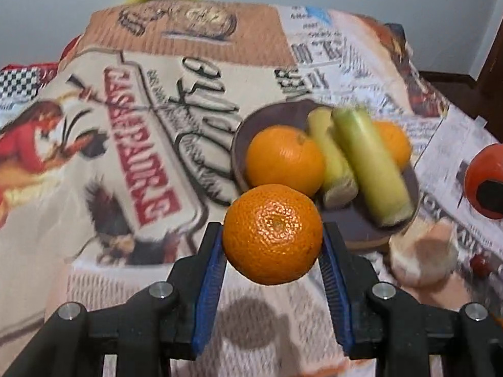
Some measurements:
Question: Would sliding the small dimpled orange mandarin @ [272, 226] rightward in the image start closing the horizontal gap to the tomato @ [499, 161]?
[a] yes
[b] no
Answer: a

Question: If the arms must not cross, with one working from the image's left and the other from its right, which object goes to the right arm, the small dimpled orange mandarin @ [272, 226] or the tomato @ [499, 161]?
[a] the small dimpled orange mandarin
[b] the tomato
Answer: b

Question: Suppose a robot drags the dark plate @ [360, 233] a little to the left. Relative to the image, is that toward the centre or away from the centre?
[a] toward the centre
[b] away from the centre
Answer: a

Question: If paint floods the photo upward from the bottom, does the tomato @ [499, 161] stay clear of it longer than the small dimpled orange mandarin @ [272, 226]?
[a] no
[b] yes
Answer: b

